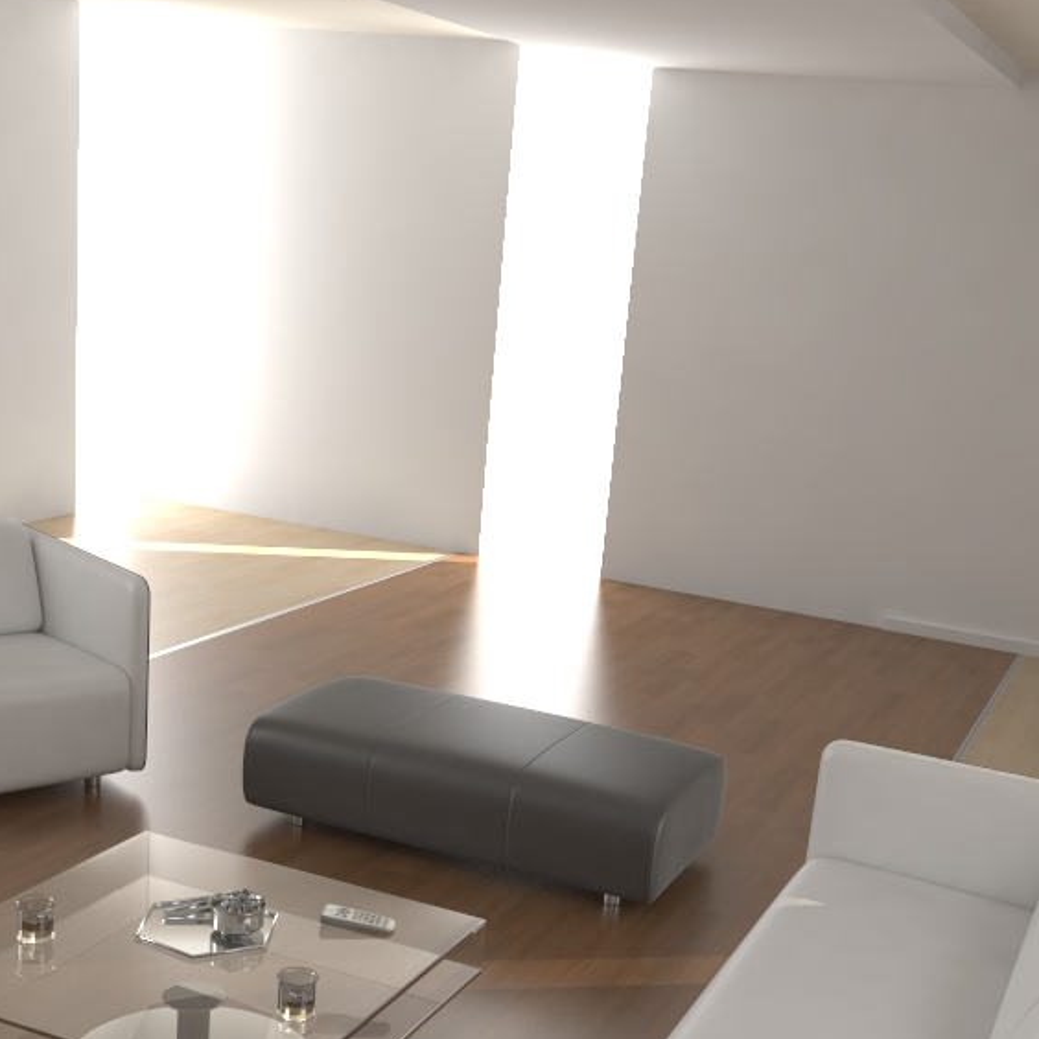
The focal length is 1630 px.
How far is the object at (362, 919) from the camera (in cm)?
351.3
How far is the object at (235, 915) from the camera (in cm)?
342.5
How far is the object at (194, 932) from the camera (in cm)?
343.4
